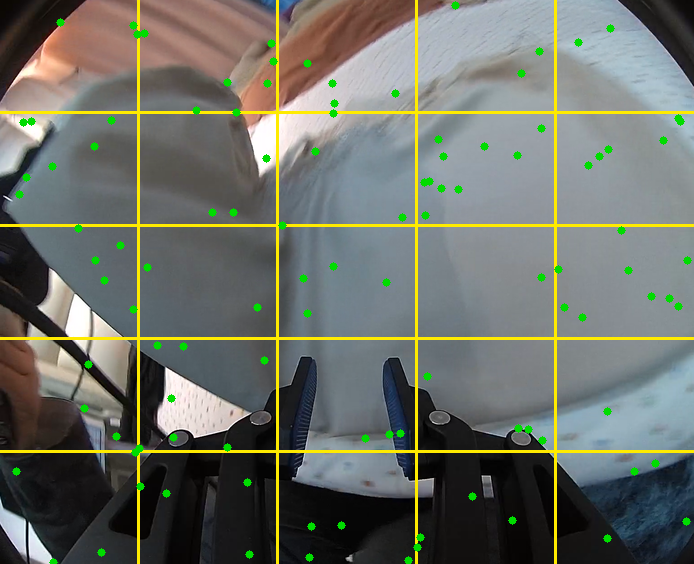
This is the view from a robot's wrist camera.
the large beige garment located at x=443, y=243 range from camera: 159 millimeters.
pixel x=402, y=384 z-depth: 91 millimeters.
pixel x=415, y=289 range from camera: 161 millimeters.
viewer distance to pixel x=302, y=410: 82 millimeters.
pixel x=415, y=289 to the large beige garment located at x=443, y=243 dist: 32 millimeters.
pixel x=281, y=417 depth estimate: 76 millimeters.
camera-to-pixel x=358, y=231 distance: 208 millimeters.
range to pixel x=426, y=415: 75 millimeters.
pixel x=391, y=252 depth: 179 millimeters.
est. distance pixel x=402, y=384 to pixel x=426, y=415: 17 millimeters.
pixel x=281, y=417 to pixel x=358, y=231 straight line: 156 millimeters.
